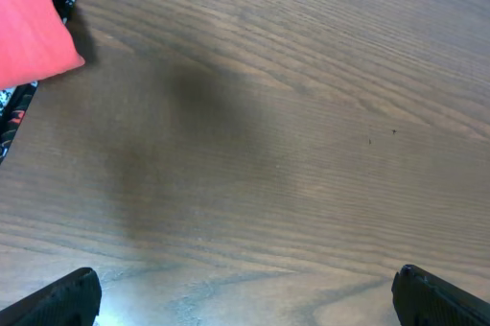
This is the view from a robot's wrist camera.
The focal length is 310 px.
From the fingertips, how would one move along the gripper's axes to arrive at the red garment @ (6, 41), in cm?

15.2 left, 6.1 up and 14.0 forward

